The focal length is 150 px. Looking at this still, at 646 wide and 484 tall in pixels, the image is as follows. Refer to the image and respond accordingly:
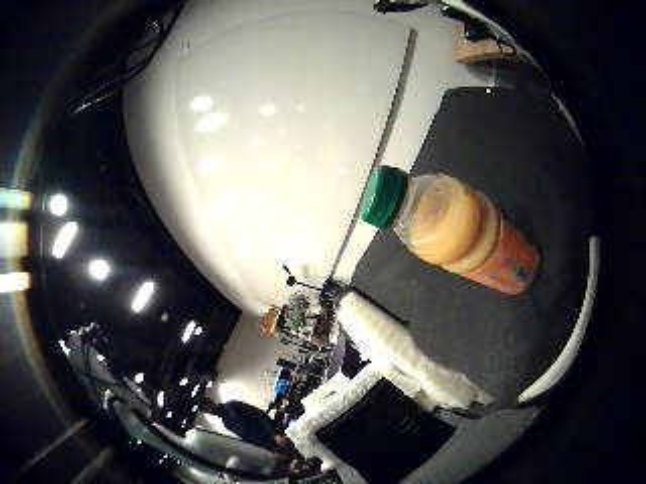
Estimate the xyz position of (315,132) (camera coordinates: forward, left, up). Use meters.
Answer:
(0.573, 0.012, 0.451)

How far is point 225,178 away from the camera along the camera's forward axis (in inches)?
36.93

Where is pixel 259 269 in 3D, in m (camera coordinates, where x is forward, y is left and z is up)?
(1.803, 0.727, -0.375)

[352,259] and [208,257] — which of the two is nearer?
[352,259]

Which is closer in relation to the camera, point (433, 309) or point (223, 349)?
point (433, 309)

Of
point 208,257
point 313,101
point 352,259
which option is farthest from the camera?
point 208,257

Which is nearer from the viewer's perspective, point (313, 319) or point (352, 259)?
point (352, 259)

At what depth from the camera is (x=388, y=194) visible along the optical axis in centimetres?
7.8

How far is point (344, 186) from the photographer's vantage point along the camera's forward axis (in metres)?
0.722

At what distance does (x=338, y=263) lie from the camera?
118.6 centimetres

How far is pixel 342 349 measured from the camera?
48.6cm

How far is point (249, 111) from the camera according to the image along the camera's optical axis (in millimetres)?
566

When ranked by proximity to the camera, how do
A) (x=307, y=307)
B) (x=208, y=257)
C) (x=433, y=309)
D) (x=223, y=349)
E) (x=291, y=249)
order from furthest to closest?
(x=223, y=349)
(x=208, y=257)
(x=307, y=307)
(x=291, y=249)
(x=433, y=309)

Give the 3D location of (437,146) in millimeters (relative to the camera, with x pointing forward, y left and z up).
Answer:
(338, -349, 273)

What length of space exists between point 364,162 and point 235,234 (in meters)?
1.351

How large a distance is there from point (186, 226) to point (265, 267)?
4.794ft

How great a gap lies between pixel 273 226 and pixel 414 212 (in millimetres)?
1125

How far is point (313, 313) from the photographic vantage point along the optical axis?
5.443 feet

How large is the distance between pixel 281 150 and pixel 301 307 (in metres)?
1.532

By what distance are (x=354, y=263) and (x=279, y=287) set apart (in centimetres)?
128.8

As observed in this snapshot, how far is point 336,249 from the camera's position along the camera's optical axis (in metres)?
1.064

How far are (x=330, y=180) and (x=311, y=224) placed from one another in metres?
0.335

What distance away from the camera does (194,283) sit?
3791mm
